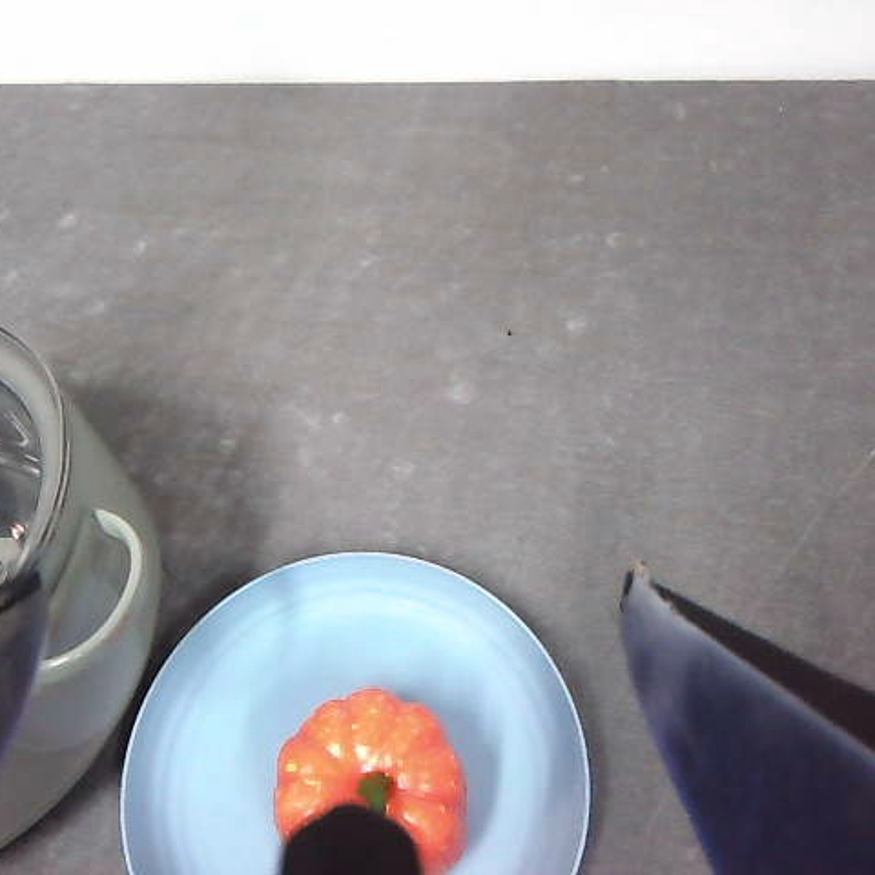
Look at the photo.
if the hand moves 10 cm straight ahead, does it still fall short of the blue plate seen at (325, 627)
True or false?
true
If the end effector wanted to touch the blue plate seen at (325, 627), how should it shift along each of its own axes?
left 0.5 cm, down 16.9 cm, forward 23.6 cm
